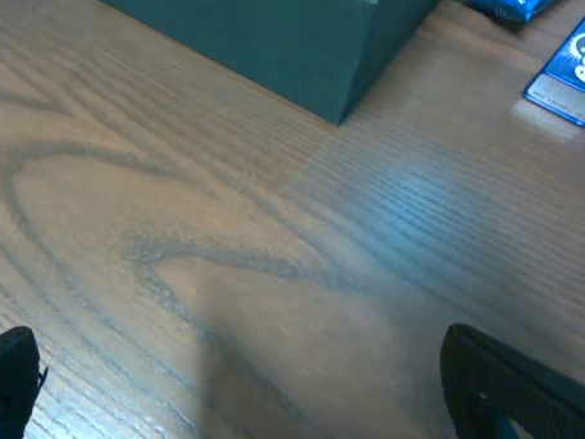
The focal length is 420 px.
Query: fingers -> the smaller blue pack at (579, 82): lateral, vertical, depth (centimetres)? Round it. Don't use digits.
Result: Right nineteen centimetres, up four centimetres, forward sixteen centimetres
